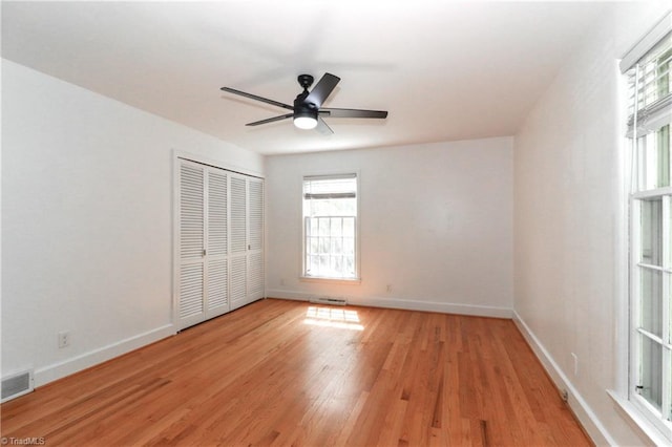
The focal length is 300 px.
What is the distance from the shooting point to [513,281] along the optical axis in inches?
167

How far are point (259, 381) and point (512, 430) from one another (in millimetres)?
1925

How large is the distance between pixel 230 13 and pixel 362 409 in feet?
9.19

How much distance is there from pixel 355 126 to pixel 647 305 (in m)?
3.20

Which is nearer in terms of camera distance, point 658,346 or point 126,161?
point 658,346

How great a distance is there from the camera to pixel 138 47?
2.17 m

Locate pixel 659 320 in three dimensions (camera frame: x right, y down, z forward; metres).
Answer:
(1.55, 0.47, 1.42)

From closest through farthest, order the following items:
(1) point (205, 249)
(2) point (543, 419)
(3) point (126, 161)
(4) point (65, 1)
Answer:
(4) point (65, 1), (2) point (543, 419), (3) point (126, 161), (1) point (205, 249)

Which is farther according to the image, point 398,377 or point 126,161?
point 126,161

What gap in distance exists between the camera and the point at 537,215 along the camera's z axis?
3.07 m

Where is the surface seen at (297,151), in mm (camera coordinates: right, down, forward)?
(-678, -1273, 5234)

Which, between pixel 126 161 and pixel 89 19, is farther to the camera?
pixel 126 161

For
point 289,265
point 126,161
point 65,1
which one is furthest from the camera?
point 289,265

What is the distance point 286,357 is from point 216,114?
2.83m

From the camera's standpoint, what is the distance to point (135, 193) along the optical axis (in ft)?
10.8

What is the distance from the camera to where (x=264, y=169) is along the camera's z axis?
18.3ft

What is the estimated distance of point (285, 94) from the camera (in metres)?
2.94

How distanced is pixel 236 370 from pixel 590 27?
12.4 ft

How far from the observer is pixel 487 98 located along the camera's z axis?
300 cm

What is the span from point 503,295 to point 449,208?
1.48 meters

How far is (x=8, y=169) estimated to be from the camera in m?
2.33

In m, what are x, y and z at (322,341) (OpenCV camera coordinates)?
(-0.15, 1.39, 3.47)

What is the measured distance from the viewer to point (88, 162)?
285 centimetres
